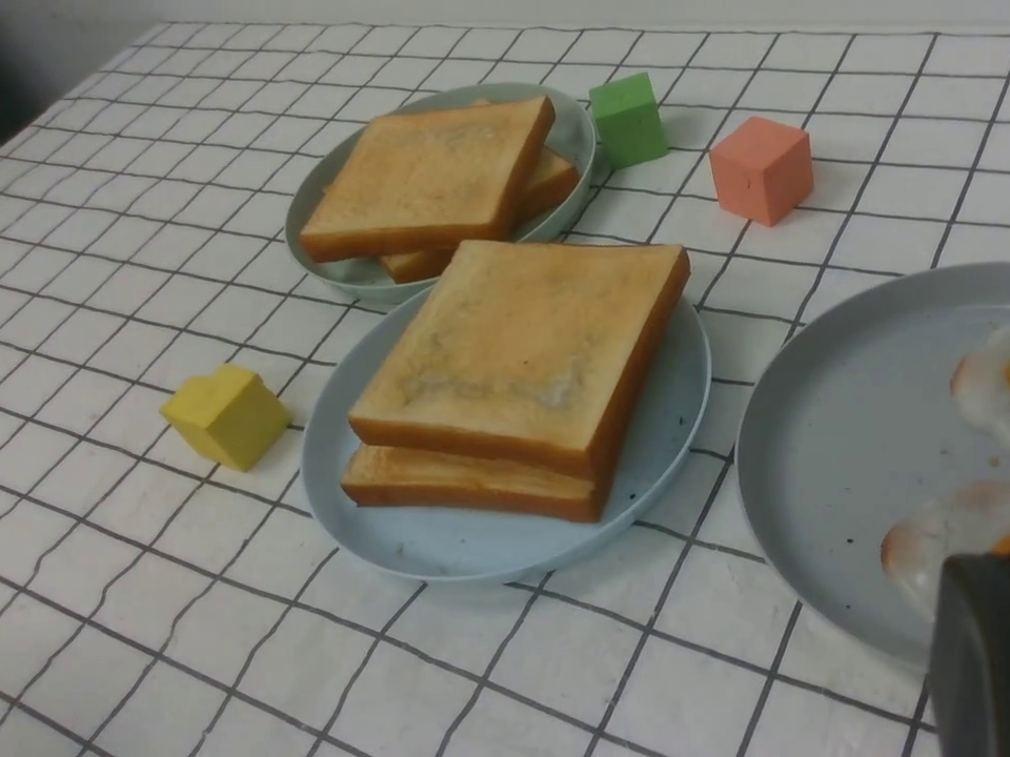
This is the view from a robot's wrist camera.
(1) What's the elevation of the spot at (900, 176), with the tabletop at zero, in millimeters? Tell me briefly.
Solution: It's 0 mm up.
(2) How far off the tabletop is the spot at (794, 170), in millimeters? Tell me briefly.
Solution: Its height is 20 mm.
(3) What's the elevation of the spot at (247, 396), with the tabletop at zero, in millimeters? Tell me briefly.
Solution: It's 29 mm up.
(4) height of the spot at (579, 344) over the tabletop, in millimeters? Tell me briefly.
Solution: Its height is 44 mm.
